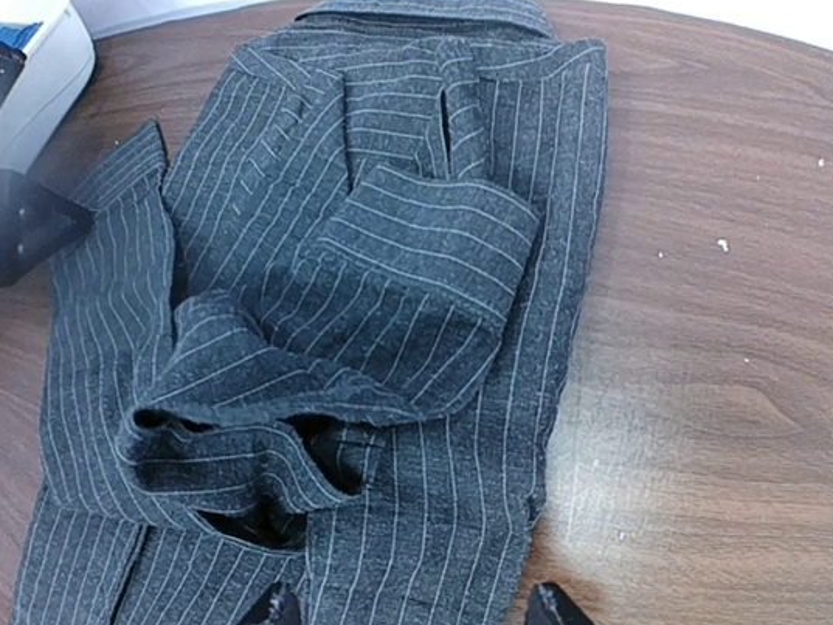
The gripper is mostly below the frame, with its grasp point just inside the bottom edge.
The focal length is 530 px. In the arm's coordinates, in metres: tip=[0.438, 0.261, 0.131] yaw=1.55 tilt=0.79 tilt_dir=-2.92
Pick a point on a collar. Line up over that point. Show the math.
Collar: pixel (421, 6)
Where the gripper would land: (480, 563)
Offset right in the image ≈ -0.009 m
Offset up in the image ≈ 0.295 m
Image right, in the arm's axes = (cos(yaw), sin(yaw)) = (cos(1.55), sin(1.55)) = (0.021, 1.000)
Image up, in the arm's axes = (-sin(yaw), cos(yaw)) = (-1.000, 0.021)
Move = offset right × image right + offset up × image up = -0.009 × (0.021, 1.000) + 0.295 × (-1.000, 0.021) = (-0.295, -0.003) m
Goal = tip + move = (0.438, 0.261) + (-0.295, -0.003) = (0.143, 0.258) m
Distance to move = √((-0.295)² + (-0.003)²) = 0.295 m
Already lined up (within 0.02 m)? 0.295 ≥ 0.02, so no
